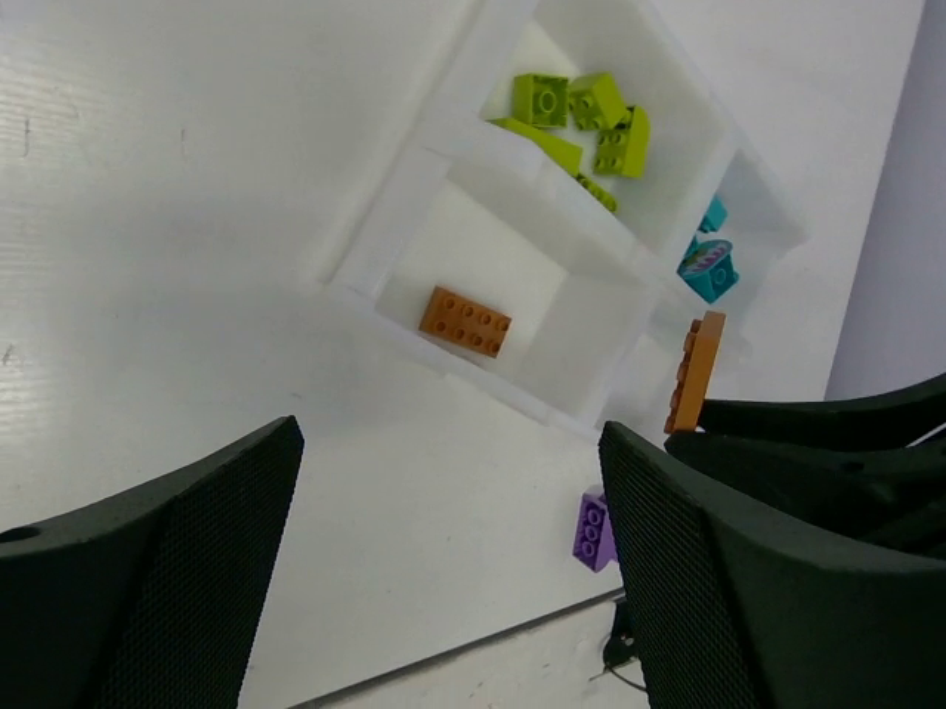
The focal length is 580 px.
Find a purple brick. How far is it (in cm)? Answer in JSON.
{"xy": [594, 529], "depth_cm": 51.6}
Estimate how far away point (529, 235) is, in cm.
40.2
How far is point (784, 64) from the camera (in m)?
0.517
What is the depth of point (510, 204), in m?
0.360
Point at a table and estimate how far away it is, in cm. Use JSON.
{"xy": [178, 222], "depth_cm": 29.8}
